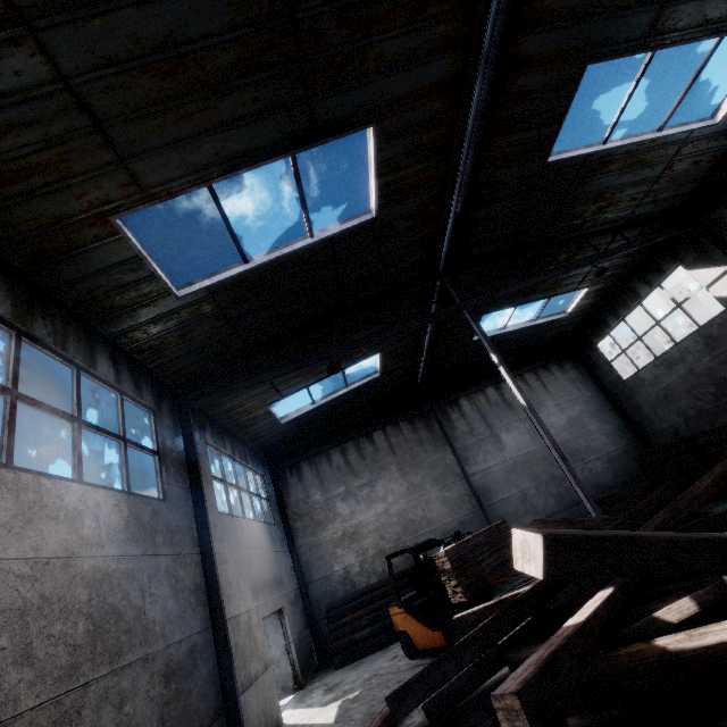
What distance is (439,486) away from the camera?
51.6 ft

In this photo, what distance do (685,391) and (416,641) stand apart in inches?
509

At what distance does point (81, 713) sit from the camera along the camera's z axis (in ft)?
12.8

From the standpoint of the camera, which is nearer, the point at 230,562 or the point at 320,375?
the point at 230,562

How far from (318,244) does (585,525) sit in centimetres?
715

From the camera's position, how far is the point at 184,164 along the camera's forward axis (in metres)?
5.29

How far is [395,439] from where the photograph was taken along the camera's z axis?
16781mm

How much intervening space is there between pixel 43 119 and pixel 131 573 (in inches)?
239

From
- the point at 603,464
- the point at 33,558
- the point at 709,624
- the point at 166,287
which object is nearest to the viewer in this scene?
the point at 709,624

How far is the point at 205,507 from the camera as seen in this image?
8031 millimetres

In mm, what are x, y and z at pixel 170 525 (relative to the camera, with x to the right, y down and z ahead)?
(-3662, 3079, 6914)

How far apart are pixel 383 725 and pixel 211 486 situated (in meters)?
6.15

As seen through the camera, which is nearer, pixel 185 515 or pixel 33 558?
pixel 33 558

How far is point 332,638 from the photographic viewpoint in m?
11.8

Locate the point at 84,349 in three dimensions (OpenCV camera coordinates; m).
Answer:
(-4.80, -0.24, 6.25)

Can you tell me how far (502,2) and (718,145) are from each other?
8170mm

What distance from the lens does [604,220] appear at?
1079cm

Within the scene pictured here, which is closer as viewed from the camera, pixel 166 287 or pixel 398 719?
pixel 398 719

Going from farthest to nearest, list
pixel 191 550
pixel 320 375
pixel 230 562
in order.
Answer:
pixel 320 375
pixel 230 562
pixel 191 550

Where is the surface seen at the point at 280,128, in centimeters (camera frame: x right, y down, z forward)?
(-127, -356, 552)

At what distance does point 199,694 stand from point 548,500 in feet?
45.9

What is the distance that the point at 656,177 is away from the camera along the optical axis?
976 centimetres

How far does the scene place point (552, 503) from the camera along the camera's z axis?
15195 millimetres
